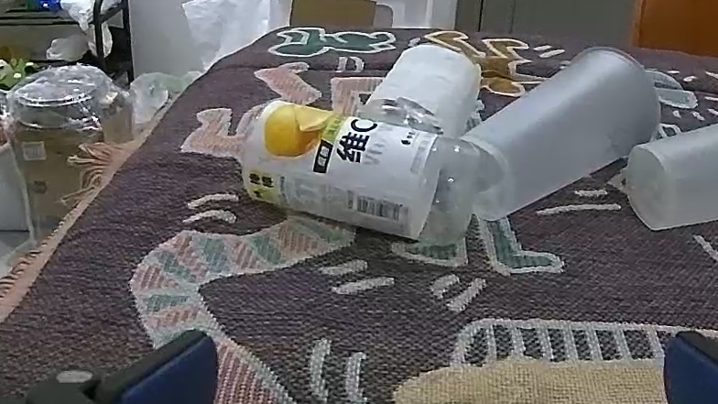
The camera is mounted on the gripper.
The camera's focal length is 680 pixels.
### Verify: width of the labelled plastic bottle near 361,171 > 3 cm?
yes

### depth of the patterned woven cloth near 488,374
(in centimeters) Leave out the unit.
30.5

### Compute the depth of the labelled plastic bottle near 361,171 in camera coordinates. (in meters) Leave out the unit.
0.367

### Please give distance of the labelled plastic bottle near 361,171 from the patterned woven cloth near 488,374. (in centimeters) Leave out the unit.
13.0

